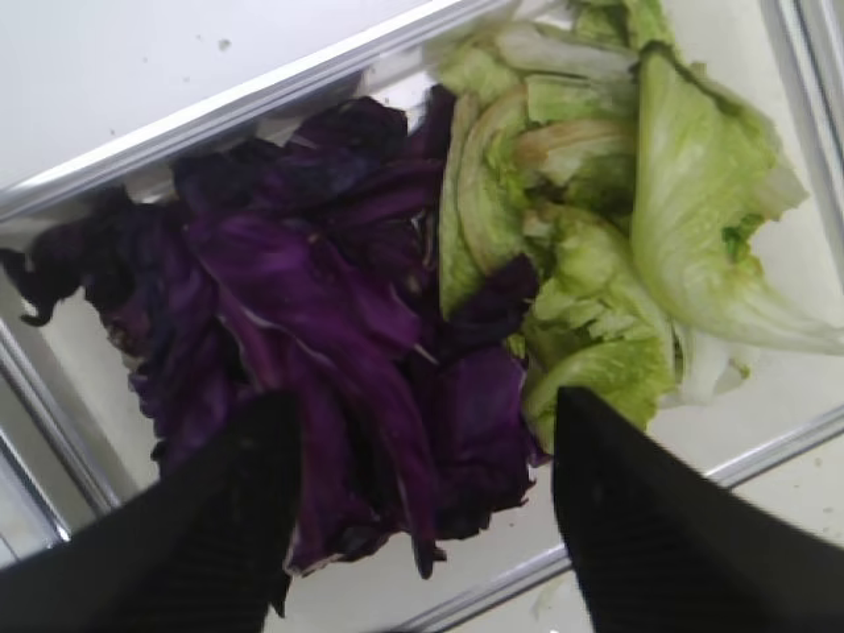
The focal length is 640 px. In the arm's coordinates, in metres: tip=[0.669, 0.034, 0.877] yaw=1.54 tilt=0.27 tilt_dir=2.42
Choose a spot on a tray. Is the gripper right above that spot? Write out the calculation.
Tray: pixel (62, 369)
Going straight down, the gripper lands at: (392, 362)
Error right in the image ≈ -0.090 m
Error up in the image ≈ -0.006 m
Image right, in the arm's axes = (cos(yaw), sin(yaw)) = (cos(1.54), sin(1.54)) = (0.031, 1.000)
Image up, in the arm's axes = (-sin(yaw), cos(yaw)) = (-1.000, 0.031)
Move = error right × image right + error up × image up = -0.090 × (0.031, 1.000) + (-0.006) × (-1.000, 0.031) = (0.003, -0.090) m
New position = tip + move = (0.669, 0.034) + (0.003, -0.090) = (0.672, -0.056) m
Distance to move = √(0.003² + (-0.090)²) = 0.090 m
Lined up (within 0.02 m)? 0.090 ≥ 0.02, so no
